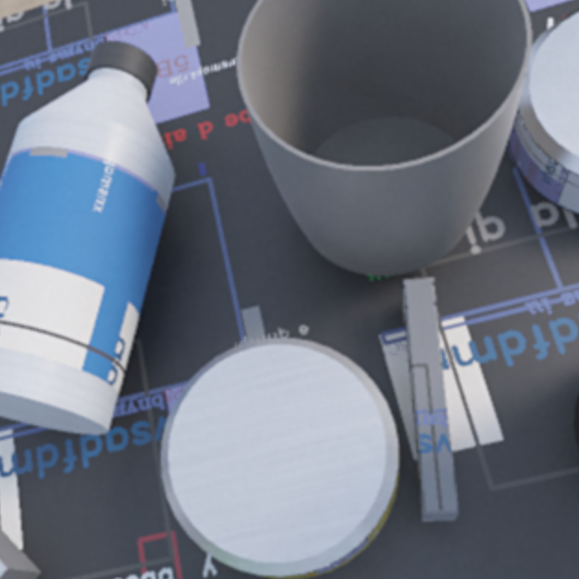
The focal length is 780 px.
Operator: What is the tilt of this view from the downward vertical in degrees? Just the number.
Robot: 24
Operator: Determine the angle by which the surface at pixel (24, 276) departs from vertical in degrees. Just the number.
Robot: 82
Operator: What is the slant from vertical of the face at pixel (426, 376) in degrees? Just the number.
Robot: 90
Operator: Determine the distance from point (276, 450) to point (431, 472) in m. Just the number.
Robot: 0.05
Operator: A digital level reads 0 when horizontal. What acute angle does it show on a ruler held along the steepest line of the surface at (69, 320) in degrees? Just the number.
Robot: 41
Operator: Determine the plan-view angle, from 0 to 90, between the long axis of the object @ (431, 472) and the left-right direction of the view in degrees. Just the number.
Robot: 88
